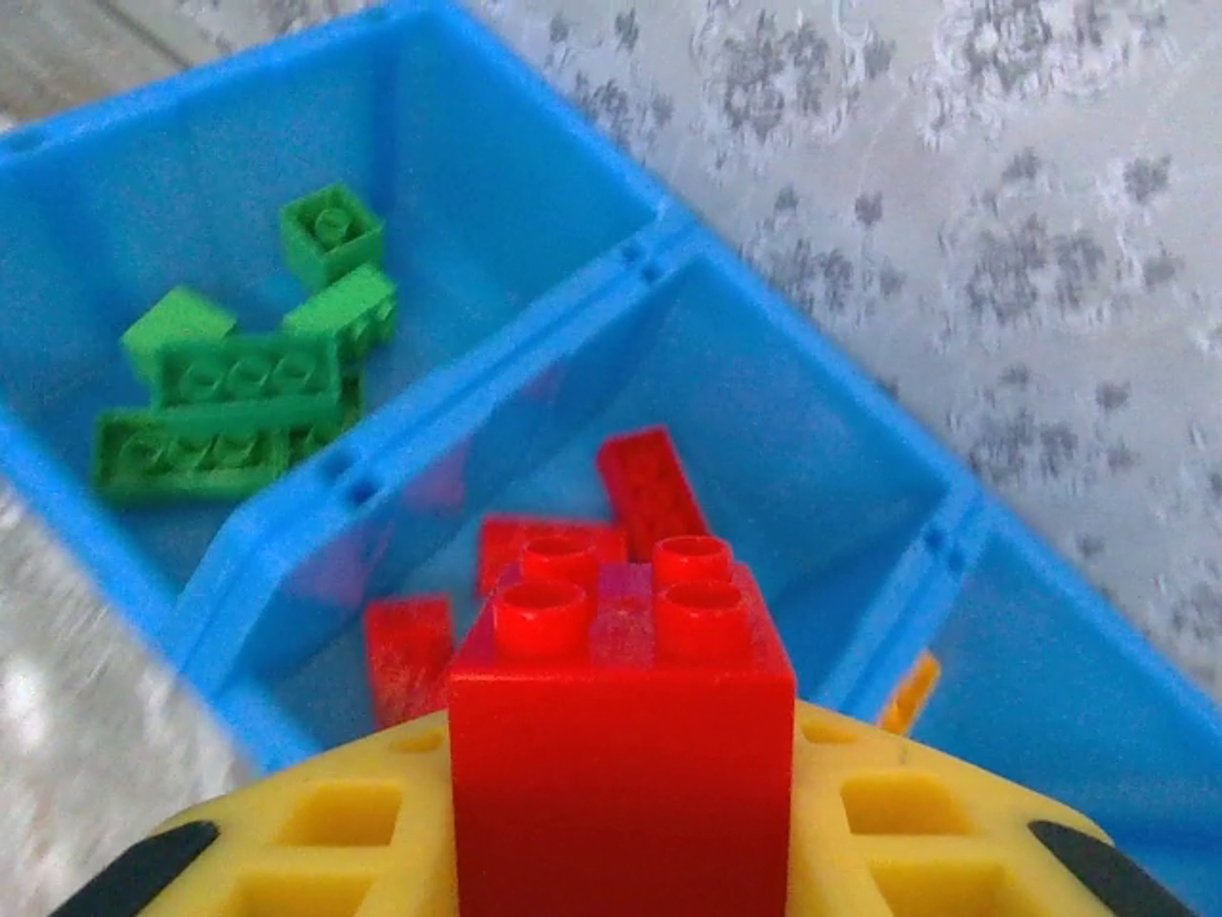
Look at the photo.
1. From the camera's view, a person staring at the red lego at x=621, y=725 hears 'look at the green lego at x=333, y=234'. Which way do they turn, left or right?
left
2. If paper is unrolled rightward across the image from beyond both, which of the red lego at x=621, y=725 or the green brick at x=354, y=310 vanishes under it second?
the red lego
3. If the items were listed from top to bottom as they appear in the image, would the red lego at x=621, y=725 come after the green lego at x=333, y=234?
yes
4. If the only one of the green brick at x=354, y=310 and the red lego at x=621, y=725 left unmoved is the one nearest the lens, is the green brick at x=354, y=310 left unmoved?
no
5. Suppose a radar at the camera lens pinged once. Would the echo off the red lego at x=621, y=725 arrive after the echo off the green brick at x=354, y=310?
no
